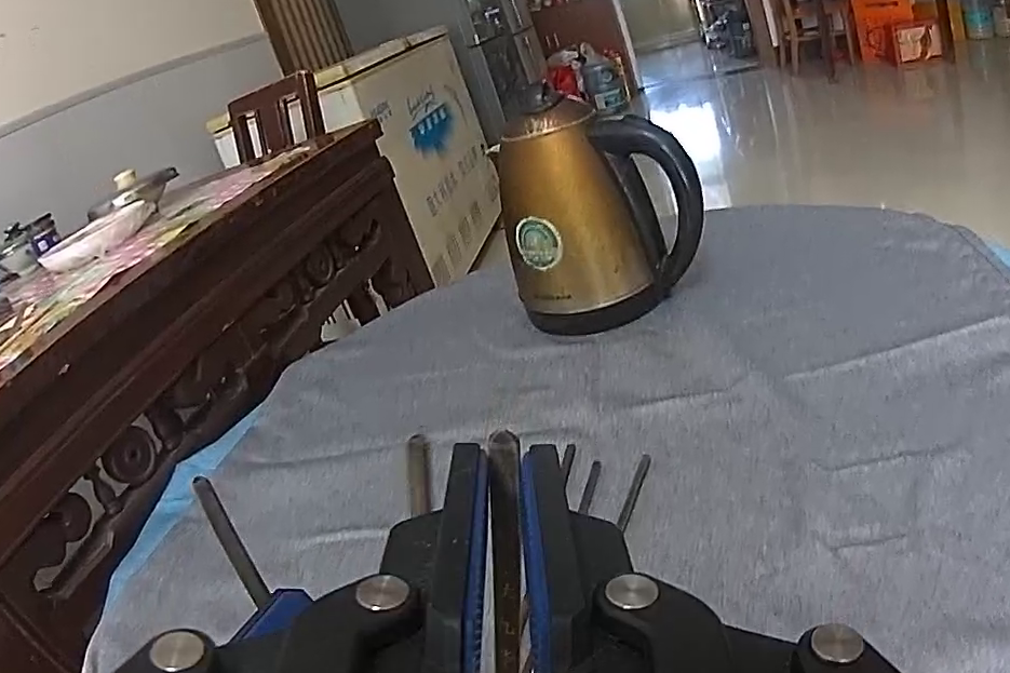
Q: So to get the brass-coloured kettle at pixel (593,265) to the grey cloth at pixel (881,441), are we moving it closer to the camera or farther from the camera?
A: Closer.
Q: Does the grey cloth at pixel (881,441) need moving right or left to be centred horizontally in the frame?
A: Left.
Q: The grey cloth at pixel (881,441) is the destination. Which way should the brass-coloured kettle at pixel (593,265) be pushed: left or right?
A: Right.
Q: In the robot's view, is the brass-coloured kettle at pixel (593,265) narrower than 100 millimeters?
A: No.
Q: As seen in the frame, should the grey cloth at pixel (881,441) be carried up or down to reach the brass-coloured kettle at pixel (593,265)?
A: Up.
